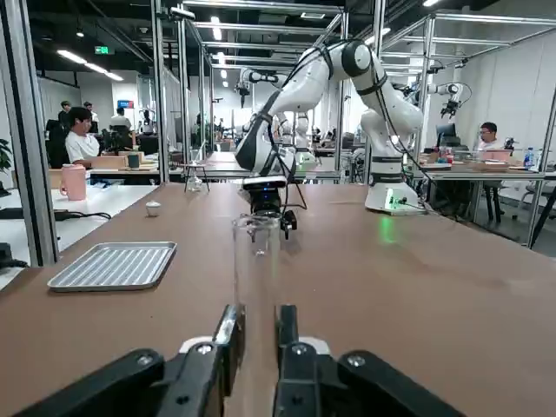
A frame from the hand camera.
What's the depth to the point at x=378, y=360? About 10.3 centimeters.
Tell me the distance between the point at x=228, y=290 and the point at x=377, y=223. 64.9 centimeters
Find the distance between the point at x=228, y=290 and the camera. Somewhere near 63.2 centimeters.
Which one is closer up, the point at x=168, y=322 or the point at x=251, y=348? The nearer one is the point at x=251, y=348.
